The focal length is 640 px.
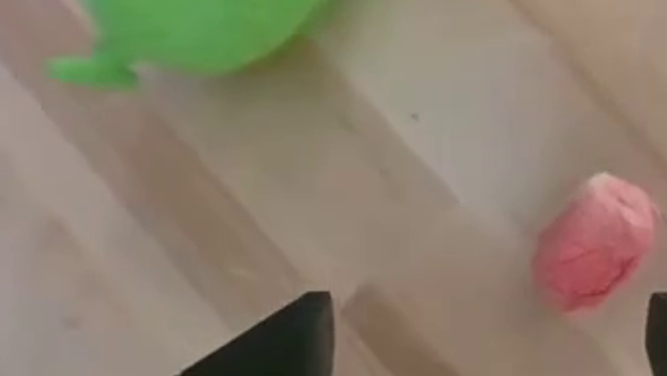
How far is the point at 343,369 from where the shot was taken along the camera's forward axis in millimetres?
175

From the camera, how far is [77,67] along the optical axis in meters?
0.161

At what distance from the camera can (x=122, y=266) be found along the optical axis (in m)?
0.199

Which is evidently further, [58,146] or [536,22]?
[58,146]

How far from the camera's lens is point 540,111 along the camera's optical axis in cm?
15.5

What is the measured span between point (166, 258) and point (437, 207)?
81mm

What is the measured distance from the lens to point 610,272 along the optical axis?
13.3cm

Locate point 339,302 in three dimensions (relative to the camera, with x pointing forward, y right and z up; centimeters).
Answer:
(17.4, 0.2, -3.1)

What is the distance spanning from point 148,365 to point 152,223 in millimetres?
42

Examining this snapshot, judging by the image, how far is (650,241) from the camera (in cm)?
13.3

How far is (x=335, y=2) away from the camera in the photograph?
0.565ft

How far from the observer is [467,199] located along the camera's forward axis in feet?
0.531

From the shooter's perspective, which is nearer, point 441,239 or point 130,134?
point 441,239

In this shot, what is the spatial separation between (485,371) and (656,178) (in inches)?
2.59

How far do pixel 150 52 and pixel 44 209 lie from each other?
8.3 centimetres

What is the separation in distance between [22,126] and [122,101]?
34 mm

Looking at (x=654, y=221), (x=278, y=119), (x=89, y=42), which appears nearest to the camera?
(x=654, y=221)

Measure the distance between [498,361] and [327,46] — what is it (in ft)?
0.308

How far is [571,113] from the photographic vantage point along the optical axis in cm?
15.2

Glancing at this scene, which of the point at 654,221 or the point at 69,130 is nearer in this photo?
the point at 654,221

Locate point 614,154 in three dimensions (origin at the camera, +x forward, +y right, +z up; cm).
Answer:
(14.9, 6.9, 0.8)

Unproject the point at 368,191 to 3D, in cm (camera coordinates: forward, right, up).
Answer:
(17.1, 1.0, -0.1)

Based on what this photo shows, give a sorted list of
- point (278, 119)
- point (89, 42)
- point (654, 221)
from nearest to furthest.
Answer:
1. point (654, 221)
2. point (278, 119)
3. point (89, 42)
